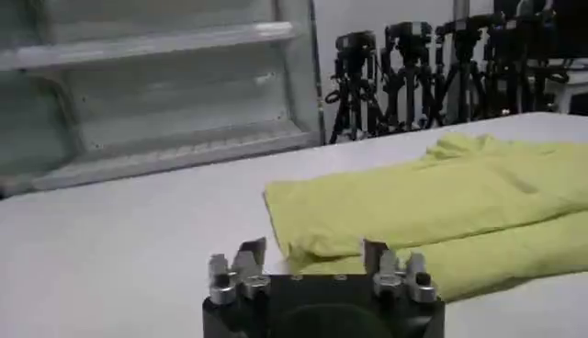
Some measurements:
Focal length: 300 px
The depth of the spot at pixel <397, 127> is 1299 mm.
In camera coordinates, the spot at pixel <248, 135> has a depth of 1177 mm.
Of the spot at pixel <349, 230> and the spot at pixel <465, 303>, the more remote from the camera is the spot at pixel <349, 230>.
The picture puts the spot at pixel <298, 171> at a depth of 528 mm.
The straight-line distance between the spot at pixel <534, 274> and the spot at pixel <298, 171> is 357 mm.
The range from the camera to the spot at pixel <463, 160> is 465 mm.
The depth of the spot at pixel <534, 274> is 228 mm.
